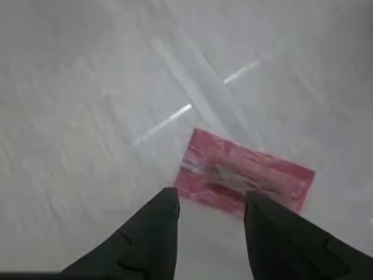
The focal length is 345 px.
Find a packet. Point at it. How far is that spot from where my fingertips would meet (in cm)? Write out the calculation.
Where the fingertips would meet: pixel (215, 201), depth: about 10.9 cm
Packet: pixel (244, 177), depth: about 29.5 cm
Ahead = object depth - fingertip depth = 29.5 - 10.9 = 18.6 cm
Right of the fingertips: about 4.3 cm
Down from the fingertips: about 1.1 cm
Total distance = sqrt(ahead^2 + right^2 + down^2) = sqrt(18.6^2 + 4.3^2 + 1.1^2) = 19.1 cm
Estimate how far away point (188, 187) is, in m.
0.30
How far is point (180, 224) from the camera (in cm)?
29.2
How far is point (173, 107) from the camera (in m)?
0.31
